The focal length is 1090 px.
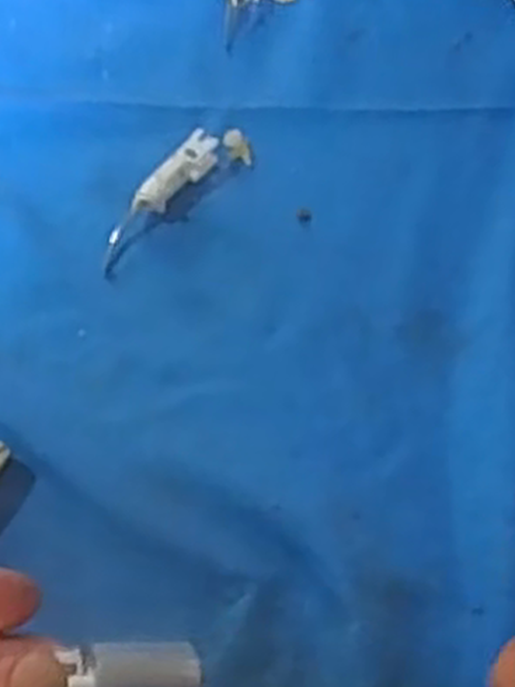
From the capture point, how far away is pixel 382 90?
1.869 ft

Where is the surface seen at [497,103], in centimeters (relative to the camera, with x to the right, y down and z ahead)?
(12.3, -12.3, 56.6)

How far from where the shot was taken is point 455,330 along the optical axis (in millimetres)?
495

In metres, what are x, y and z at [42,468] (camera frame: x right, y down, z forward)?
(-0.090, 0.052, 0.454)

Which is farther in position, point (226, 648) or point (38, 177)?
point (38, 177)

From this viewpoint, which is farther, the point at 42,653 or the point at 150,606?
the point at 150,606

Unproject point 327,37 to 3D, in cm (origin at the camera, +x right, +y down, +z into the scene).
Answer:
(3.7, -16.1, 58.7)

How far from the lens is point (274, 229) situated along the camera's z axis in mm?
524

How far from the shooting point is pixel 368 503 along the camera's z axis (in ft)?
1.472

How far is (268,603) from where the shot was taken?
42.6 cm

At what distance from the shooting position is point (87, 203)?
527 mm

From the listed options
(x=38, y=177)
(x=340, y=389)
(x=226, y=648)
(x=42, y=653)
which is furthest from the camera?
(x=38, y=177)

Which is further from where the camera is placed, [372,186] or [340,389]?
[372,186]

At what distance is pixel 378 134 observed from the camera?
556 millimetres

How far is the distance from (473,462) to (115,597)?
159mm

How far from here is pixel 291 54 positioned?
1.902ft

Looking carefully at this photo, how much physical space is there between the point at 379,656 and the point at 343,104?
0.286 m

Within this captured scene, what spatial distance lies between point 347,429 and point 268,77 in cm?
20.2

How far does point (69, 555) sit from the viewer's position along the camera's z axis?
0.435m

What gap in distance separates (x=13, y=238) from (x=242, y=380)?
0.424ft

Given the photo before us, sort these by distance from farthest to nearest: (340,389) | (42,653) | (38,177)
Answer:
(38,177) > (340,389) > (42,653)

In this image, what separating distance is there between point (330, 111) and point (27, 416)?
0.732 feet

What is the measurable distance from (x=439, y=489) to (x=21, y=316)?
20.2 cm
